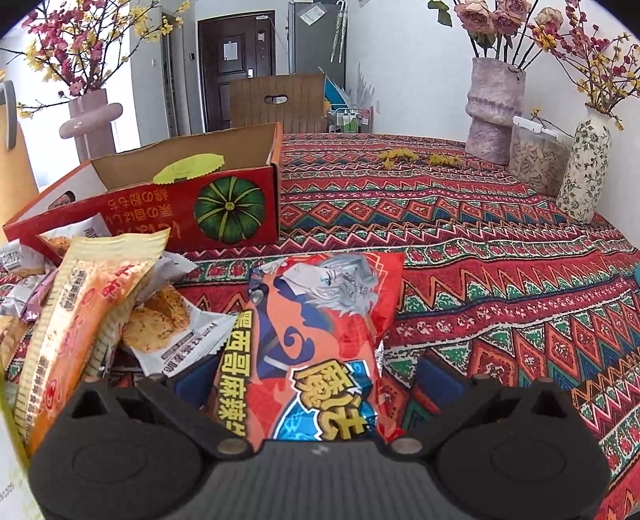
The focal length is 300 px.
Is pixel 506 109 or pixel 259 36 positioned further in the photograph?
pixel 259 36

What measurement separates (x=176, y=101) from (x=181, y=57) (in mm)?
661

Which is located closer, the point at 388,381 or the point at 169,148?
the point at 388,381

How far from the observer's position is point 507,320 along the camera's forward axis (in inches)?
6.84

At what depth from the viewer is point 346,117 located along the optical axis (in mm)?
1677

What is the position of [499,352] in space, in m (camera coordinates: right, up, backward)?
(0.109, -0.039, -0.155)

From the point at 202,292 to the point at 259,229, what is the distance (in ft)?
0.232

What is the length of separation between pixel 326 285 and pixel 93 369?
12.7cm

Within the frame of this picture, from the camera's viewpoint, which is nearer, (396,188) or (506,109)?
(396,188)

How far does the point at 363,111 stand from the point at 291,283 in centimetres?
208.8

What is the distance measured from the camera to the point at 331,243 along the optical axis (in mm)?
249

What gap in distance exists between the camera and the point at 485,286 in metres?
0.202

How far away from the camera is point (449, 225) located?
274 mm

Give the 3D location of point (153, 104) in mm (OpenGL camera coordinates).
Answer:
(-1737, 1922, -2298)

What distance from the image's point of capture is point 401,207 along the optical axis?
309mm

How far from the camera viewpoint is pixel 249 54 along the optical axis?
3.377 meters

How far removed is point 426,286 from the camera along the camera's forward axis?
205 millimetres

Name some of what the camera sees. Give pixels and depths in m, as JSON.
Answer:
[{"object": "long yellow-orange packet", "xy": [79, 312], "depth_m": 0.126}, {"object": "red-orange cartoon snack bag", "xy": [320, 320], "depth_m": 0.128}, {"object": "seed jar", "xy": [538, 160], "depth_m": 0.373}, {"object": "yellow-green packet", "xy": [187, 170], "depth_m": 0.198}]
